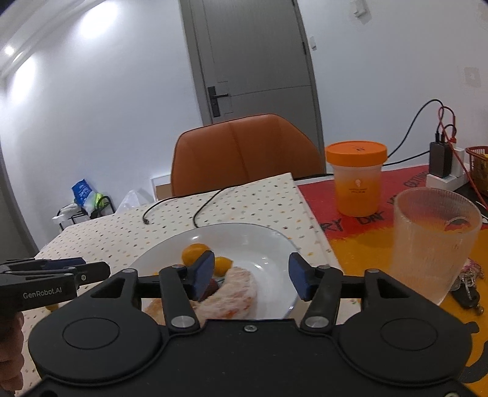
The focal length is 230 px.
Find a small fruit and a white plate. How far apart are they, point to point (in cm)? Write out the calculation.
Small fruit: at (222, 264), depth ~ 25.9 cm
White plate: at (260, 250), depth ~ 27.0 cm
Difference across the image ~ 4.6 cm
Depth difference = 27.0 - 25.9 = 1.1 cm
Distance = sqrt(difference across the image**2 + depth difference**2) = sqrt(4.6**2 + 1.1**2) = 4.7 cm
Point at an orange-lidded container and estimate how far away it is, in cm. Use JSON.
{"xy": [356, 162], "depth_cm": 29.4}
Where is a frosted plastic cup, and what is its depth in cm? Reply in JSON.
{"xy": [421, 233], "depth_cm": 12.9}
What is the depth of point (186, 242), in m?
0.300
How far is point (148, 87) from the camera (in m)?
1.472
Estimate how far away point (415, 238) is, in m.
0.134
